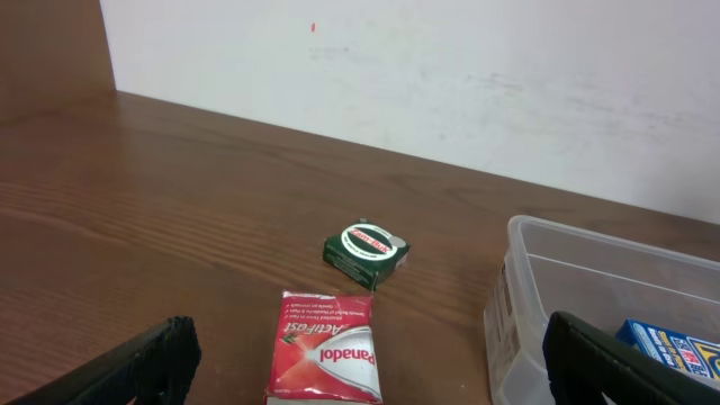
Give me the side offset to the small green box at (366, 252), measured from the fingertips. About 0.3 cm right, I think.
Estimate the straight-line distance from the gripper tips to the blue box at (686, 353). Approximately 33.5 cm.
How far forward along the gripper's axis does the small green box at (366, 252) sit relative to the gripper's fingertips? Looks like 21.7 cm.
